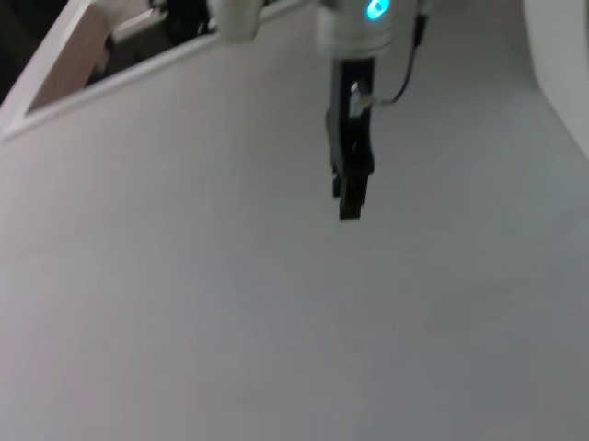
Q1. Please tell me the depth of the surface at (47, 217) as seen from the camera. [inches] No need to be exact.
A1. 31 inches

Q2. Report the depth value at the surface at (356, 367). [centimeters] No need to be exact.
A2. 47 centimeters

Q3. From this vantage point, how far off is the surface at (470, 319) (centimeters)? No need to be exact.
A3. 46 centimeters

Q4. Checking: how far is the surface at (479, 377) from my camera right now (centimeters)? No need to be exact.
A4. 43 centimeters

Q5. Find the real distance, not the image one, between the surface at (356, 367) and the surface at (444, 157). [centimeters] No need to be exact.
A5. 24 centimeters

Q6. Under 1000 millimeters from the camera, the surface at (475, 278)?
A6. Yep

